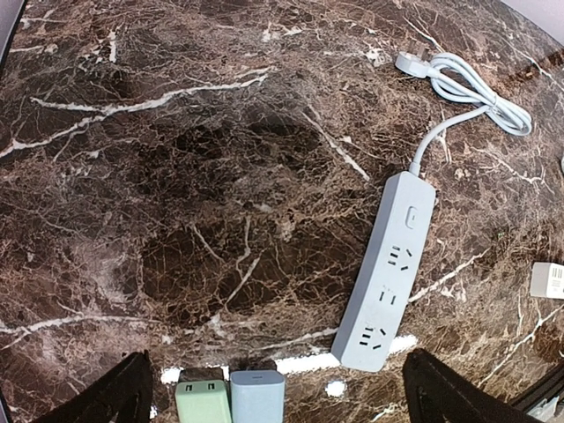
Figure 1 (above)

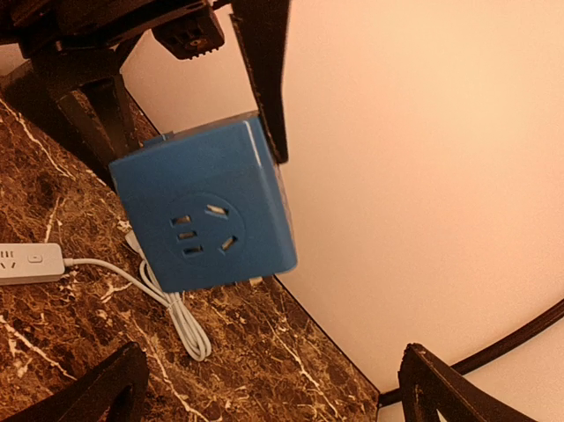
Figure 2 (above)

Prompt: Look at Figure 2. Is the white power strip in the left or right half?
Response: left

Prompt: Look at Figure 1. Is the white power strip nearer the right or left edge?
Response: right

